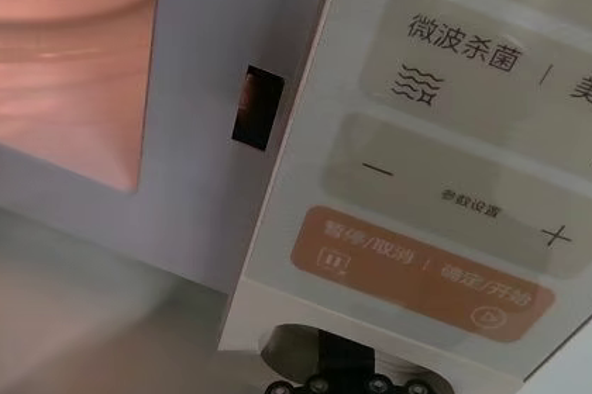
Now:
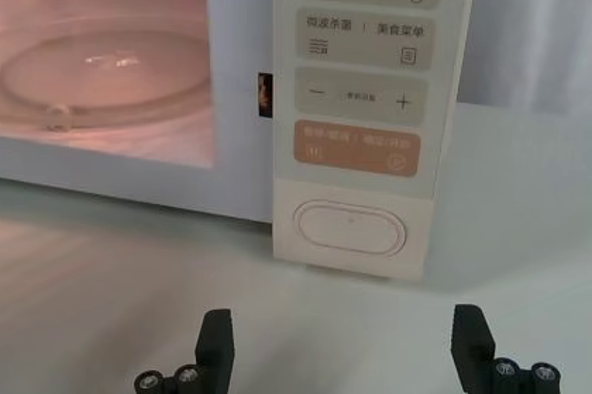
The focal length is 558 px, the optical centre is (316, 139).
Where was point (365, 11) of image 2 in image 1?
[566, 43]
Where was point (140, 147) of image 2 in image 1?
[6, 117]
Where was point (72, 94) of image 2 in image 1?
out of view
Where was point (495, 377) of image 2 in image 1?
on the gripper
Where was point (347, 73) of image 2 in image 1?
[460, 156]
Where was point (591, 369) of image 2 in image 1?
out of view
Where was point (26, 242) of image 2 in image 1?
out of view
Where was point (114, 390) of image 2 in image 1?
out of view
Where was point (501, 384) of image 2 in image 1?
on the gripper
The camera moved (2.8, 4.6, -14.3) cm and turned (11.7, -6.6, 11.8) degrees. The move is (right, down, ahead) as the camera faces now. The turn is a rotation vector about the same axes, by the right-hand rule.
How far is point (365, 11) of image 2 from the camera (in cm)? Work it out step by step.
Match in image 1: (566, 43)
Lens distortion: small
Without the rotation = (566, 43) rotated by (-11.7, 6.6, -11.8) degrees = (626, 98)
Disparity in x = 626 - 365 = 261 px
Pixels from centre = 626 - 316 = 310 px
Depth = (focal length * move right - pixels from centre * move ahead) / disparity = (558 * 2.8 - 310 * (-14.3)) / 261 = (1562.4 - (-4433)) / 261 = 5995.4 / 261 = 23.0 cm
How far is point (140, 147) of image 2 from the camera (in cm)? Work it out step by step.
Match in image 1: (6, 117)
Lens distortion: small
Without the rotation = (6, 117) rotated by (-11.7, 6.6, -11.8) degrees = (93, 285)
Disparity in y = 285 - 147 = 138 px
Pixels from centre = 285 - 139 = 146 px
Depth = (focal length * move down - pixels from centre * move ahead) / disparity = (558 * 4.6 - 146 * (-14.3)) / 138 = (2566.8 - (-2087.8)) / 138 = 4654.6 / 138 = 33.7 cm
